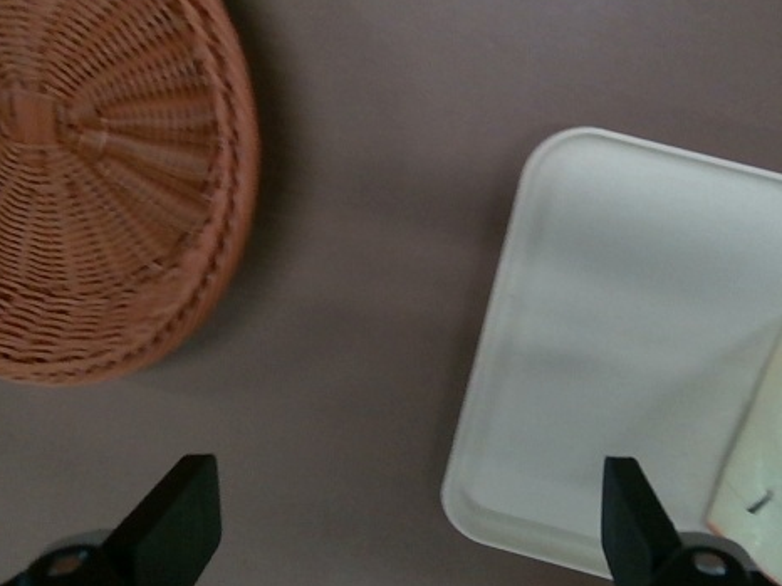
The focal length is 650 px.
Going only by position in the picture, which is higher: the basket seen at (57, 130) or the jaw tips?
The basket seen at (57, 130) is higher in the picture.
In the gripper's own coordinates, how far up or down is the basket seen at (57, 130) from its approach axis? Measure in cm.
The gripper should go 8.8 cm up.
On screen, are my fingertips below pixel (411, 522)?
No.
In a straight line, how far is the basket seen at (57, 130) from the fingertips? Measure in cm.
Something like 32.4 cm.
